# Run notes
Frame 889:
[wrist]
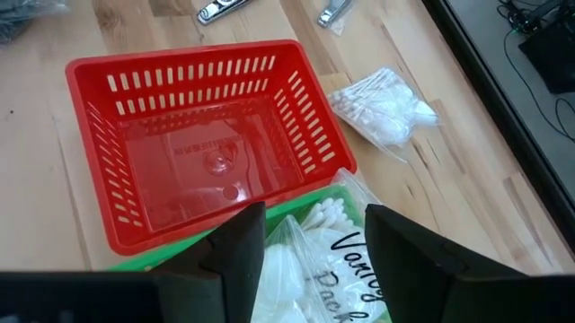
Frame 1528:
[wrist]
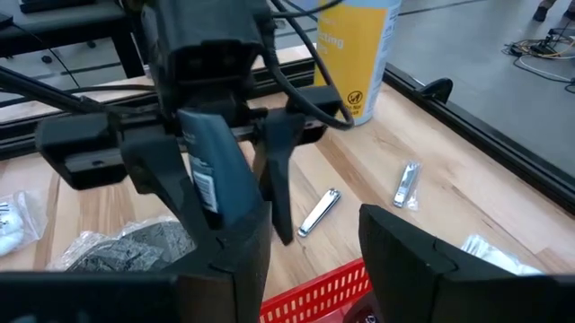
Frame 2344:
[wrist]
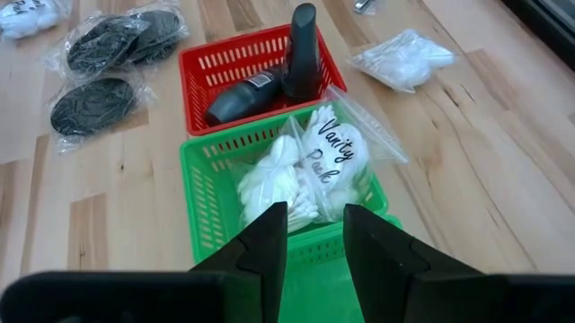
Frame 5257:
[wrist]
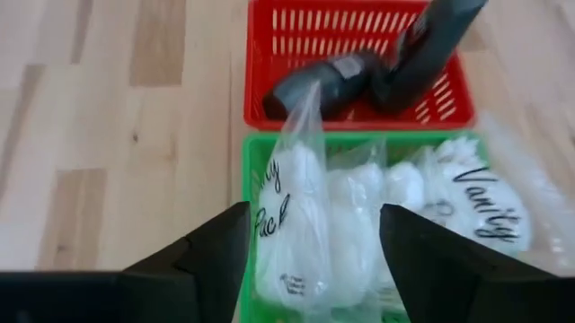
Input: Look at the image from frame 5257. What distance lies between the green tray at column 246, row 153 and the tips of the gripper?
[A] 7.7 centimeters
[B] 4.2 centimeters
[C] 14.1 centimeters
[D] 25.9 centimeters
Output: A
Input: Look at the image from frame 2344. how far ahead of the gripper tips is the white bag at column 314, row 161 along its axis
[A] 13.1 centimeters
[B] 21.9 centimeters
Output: A
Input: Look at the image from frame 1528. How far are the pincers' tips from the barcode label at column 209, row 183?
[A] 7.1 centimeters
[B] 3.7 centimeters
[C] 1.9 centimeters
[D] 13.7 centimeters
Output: A
